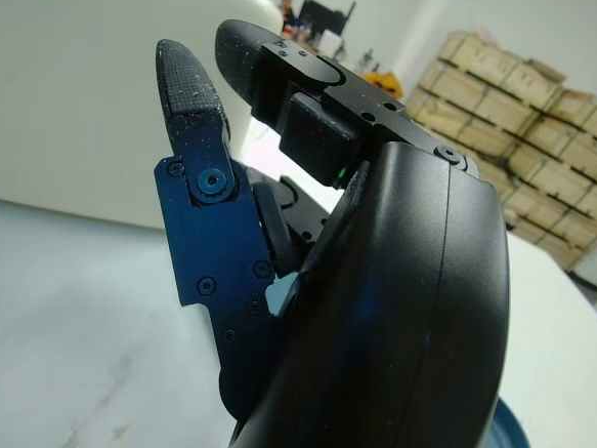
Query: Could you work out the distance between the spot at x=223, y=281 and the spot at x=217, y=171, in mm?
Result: About 26 mm
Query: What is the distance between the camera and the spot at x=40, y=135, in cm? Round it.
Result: About 17 cm
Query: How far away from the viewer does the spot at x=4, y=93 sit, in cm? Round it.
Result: About 15 cm
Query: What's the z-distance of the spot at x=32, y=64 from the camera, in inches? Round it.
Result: About 6 in
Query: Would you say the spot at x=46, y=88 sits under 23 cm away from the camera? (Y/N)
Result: Y
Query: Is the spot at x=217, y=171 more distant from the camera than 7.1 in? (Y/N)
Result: N
